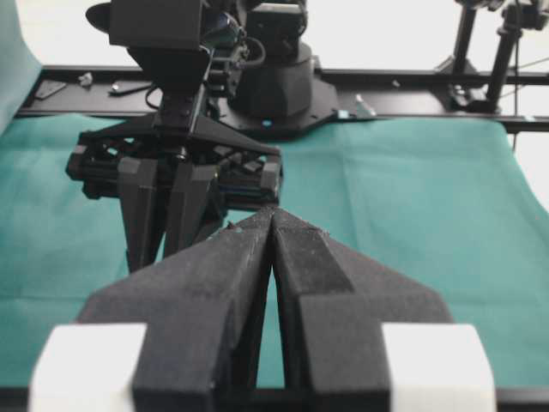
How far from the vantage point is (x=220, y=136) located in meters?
0.32

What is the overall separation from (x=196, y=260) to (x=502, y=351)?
0.42 meters

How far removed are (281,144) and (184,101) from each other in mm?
332

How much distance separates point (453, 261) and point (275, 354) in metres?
0.20

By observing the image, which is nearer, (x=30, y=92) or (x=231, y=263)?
(x=231, y=263)

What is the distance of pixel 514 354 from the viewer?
1.416ft

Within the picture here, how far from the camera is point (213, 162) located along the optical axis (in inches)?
12.75

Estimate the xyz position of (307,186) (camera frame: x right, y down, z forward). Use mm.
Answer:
(45, -17, 576)

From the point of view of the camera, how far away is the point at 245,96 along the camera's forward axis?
66.8 cm

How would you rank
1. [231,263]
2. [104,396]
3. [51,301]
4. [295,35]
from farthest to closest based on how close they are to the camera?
1. [295,35]
2. [51,301]
3. [231,263]
4. [104,396]

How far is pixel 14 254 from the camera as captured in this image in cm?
48.2

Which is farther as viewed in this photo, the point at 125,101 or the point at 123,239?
the point at 125,101

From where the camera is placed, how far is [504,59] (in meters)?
0.74

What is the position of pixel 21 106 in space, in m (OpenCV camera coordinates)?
(-0.303, -0.120, 0.679)

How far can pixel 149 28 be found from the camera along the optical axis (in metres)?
0.26

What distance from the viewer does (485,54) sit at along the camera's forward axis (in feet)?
2.86

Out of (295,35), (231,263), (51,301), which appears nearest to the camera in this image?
(231,263)

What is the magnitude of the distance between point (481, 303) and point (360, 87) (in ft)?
1.32

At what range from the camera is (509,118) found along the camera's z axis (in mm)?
716

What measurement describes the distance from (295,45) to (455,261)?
309 millimetres

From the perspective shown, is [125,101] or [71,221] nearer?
[71,221]

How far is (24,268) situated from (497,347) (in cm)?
40.0

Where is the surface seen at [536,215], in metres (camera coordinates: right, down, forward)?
(0.276, 0.014, 0.552)
